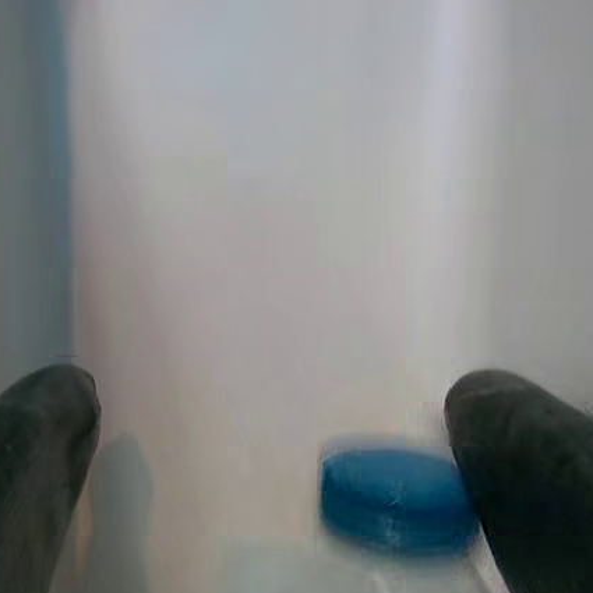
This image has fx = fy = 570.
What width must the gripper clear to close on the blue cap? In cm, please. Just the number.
2.4
